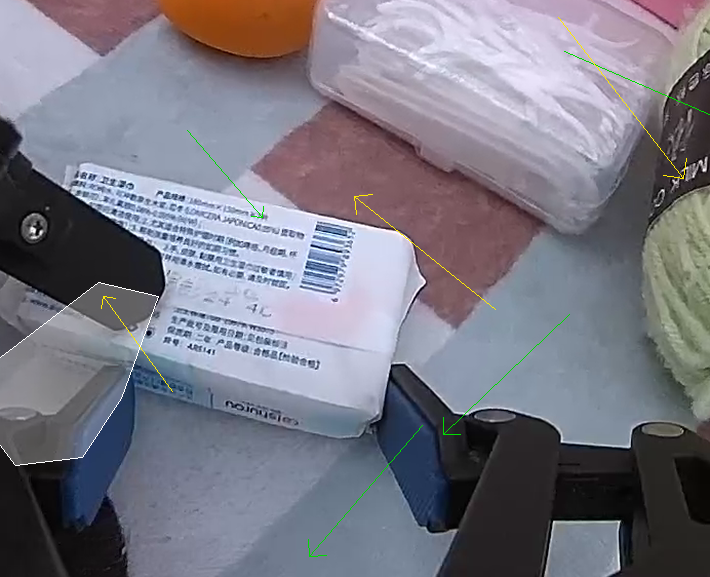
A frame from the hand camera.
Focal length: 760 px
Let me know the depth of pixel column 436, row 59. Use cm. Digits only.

18.1

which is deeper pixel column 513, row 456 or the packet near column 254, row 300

packet near column 254, row 300

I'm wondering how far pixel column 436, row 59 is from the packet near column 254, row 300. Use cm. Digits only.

8.5

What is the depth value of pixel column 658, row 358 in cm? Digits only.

17.5

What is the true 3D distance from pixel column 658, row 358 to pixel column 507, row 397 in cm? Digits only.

3.9

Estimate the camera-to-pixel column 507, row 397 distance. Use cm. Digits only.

17.0

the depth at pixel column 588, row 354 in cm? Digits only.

17.6

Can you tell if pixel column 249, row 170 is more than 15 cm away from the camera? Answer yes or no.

yes

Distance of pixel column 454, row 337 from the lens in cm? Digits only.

17.6

